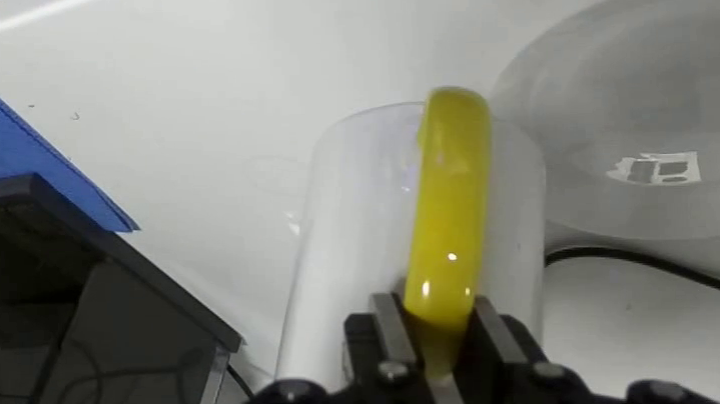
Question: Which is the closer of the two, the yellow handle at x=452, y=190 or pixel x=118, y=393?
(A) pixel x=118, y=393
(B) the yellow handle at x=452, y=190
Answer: B

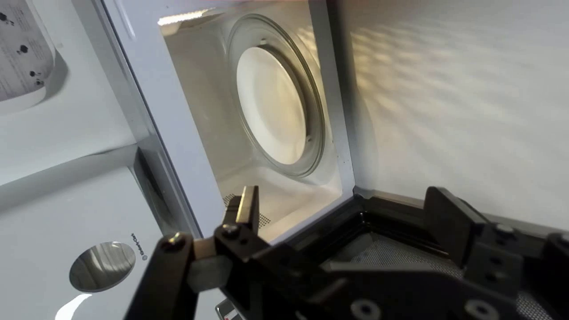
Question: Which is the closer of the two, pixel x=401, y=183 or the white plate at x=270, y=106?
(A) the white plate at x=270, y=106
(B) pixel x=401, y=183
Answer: B

